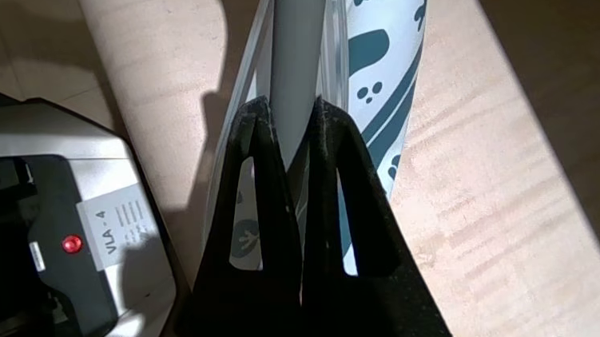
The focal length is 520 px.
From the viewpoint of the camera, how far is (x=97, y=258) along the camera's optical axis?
2.357 ft

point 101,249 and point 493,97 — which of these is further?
point 101,249

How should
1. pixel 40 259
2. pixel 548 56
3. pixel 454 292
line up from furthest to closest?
pixel 40 259, pixel 548 56, pixel 454 292

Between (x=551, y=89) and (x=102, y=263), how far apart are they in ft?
2.023

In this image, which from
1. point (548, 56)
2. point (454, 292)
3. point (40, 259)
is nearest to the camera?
point (454, 292)

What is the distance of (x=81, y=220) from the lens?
2.355 ft

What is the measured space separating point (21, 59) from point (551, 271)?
98.9 centimetres

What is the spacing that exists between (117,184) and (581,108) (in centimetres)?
60.2

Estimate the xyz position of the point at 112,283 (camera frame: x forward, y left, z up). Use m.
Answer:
(0.721, 0.267, -0.162)

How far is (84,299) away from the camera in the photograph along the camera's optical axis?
28.04 inches

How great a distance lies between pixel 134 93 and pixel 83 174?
511 millimetres

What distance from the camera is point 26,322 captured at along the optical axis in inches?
29.00

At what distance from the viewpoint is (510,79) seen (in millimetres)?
306

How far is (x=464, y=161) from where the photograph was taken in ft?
0.963

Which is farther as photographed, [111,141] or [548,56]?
[111,141]

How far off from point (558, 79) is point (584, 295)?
12.1cm

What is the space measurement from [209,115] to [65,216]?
0.542 m

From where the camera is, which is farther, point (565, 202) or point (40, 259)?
point (40, 259)

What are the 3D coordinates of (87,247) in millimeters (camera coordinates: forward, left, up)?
(716, 302, -111)

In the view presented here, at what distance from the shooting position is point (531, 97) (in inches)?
12.11

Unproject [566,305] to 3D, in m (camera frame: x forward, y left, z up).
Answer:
(0.296, -0.141, -0.072)

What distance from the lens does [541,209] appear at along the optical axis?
30.0 centimetres

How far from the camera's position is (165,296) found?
73.7cm
